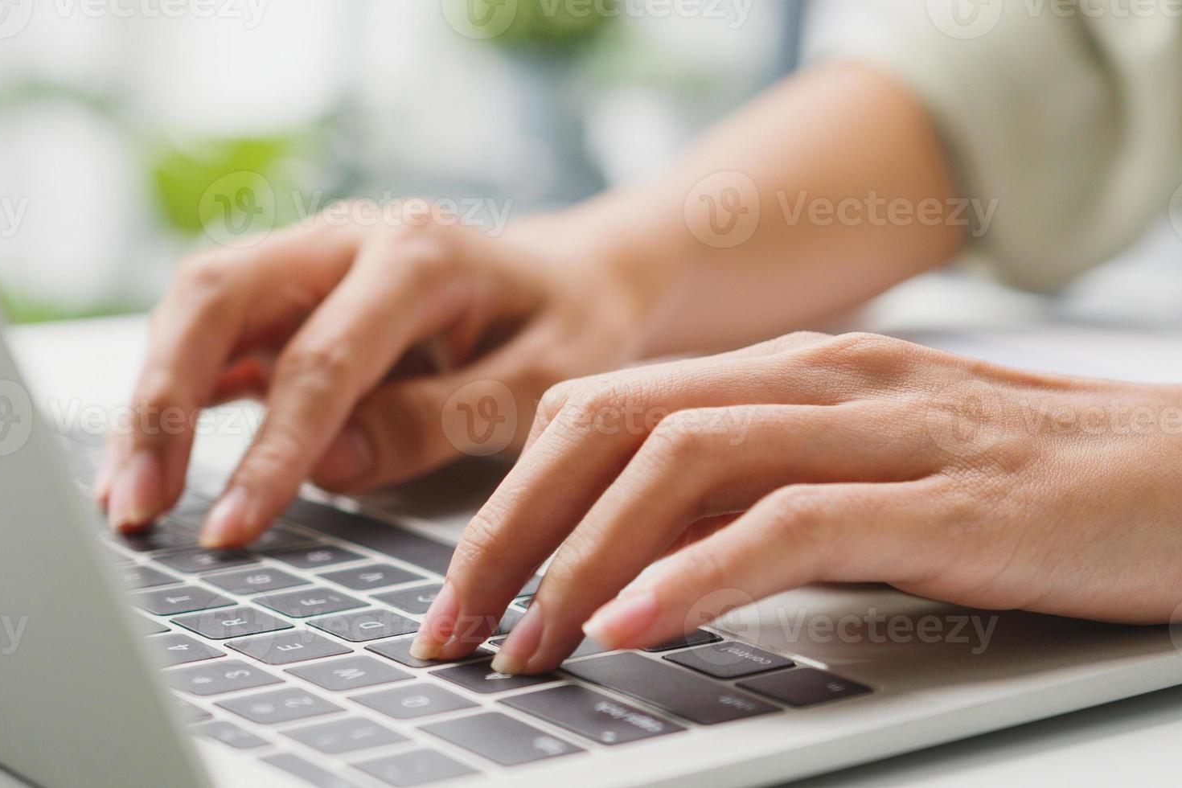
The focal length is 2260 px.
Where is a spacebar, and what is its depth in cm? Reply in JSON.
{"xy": [372, 535], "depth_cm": 52.4}
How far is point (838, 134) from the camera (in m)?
0.775
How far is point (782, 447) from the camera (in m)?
0.427
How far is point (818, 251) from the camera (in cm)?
76.3
